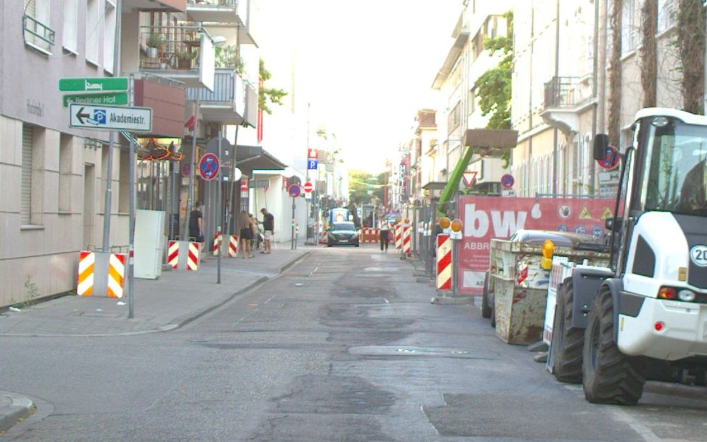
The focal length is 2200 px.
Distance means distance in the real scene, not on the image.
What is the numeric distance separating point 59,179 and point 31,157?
336 cm

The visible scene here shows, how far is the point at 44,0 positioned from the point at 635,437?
748 inches

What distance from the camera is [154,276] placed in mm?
38371

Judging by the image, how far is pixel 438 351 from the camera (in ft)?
72.4

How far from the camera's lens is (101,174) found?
3903cm

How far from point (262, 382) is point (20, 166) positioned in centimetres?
1274

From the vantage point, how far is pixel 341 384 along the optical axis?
1850 centimetres

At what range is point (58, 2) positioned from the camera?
114 ft

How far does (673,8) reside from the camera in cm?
5040

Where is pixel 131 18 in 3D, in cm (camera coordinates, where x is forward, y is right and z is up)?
(4377, -442, 400)

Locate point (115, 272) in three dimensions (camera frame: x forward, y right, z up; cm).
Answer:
(3814, -413, -90)

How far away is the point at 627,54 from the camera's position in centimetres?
6080

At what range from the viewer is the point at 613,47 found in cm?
6518

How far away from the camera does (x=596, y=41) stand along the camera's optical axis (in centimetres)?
6893

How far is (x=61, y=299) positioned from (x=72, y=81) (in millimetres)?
5266

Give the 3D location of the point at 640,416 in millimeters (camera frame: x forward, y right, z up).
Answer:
(16219, 2104, -1421)

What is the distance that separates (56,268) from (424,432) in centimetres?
2417
